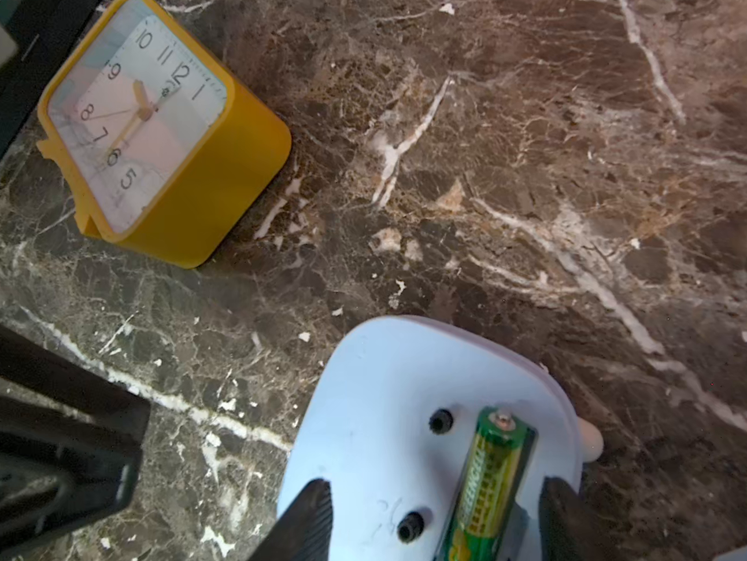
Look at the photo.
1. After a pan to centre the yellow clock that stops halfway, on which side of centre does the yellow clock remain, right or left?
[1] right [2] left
[2] left
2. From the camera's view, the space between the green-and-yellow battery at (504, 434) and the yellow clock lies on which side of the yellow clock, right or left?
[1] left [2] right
[2] right
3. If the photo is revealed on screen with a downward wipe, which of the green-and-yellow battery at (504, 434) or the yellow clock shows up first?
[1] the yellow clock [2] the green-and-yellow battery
[1] the yellow clock
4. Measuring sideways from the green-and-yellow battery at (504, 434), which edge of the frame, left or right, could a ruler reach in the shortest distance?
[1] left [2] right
[2] right
